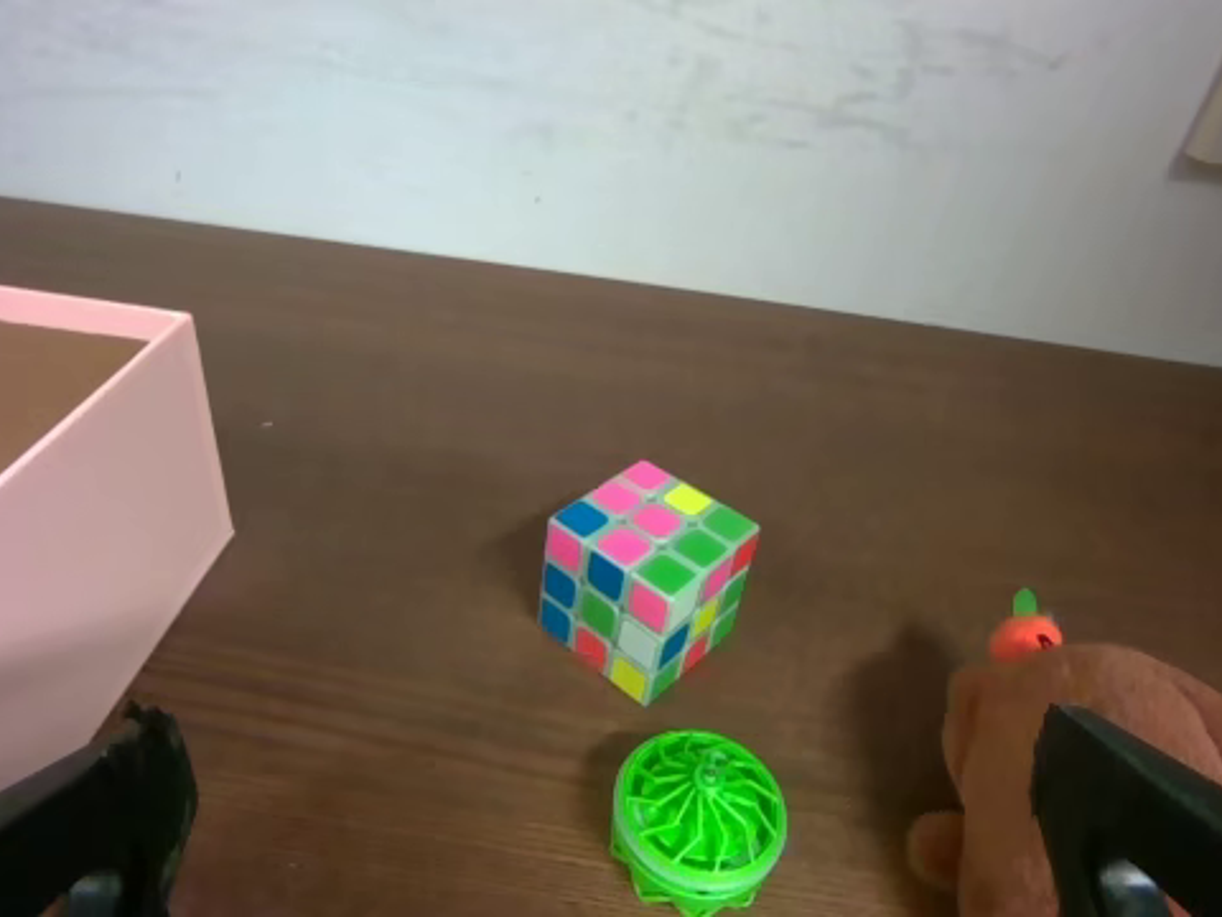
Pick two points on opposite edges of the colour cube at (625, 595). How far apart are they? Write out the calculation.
True size ≈ 7.6 cm
Edge pixels: (581, 656), (701, 492)
Size in pixels = √((701 − 581)² + (656 − 492)²) = 203 px
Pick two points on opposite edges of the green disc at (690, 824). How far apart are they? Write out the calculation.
True size ≈ 5.0 cm
Edge pixels: (614, 824), (785, 824)
Size in pixels = 785 − 614 = 171 px
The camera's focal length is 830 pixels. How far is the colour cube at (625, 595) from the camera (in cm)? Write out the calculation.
Depth = focal length × true size ÷ size in pixels = 830 × 7.6 ÷ 203 = 31.1 cm
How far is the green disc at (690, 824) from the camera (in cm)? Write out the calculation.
Depth = focal length × true size ÷ size in pixels = 830 × 5.0 ÷ 171 = 24.3 cm
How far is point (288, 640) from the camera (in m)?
0.307
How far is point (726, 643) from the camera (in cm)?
33.0
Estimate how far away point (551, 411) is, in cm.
45.4
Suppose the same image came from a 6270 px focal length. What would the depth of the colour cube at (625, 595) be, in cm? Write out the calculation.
Depth = focal length × true size ÷ size in pixels = 6270 × 7.6 ÷ 203 = 234.7 cm
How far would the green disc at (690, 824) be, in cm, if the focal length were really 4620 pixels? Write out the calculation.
Depth = focal length × true size ÷ size in pixels = 4620 × 5.0 ÷ 171 = 135.1 cm
